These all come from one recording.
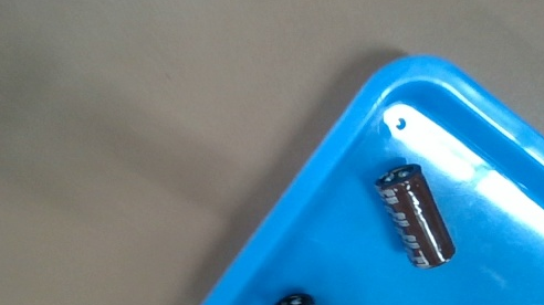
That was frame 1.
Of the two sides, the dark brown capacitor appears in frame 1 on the right.
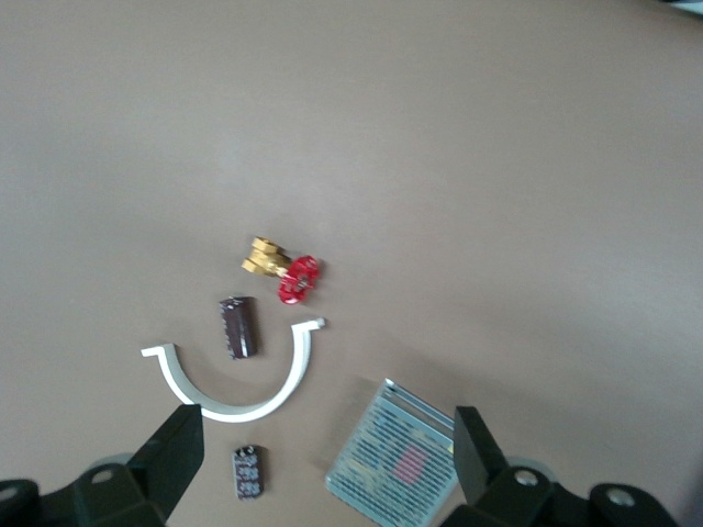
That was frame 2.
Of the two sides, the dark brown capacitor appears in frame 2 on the left.
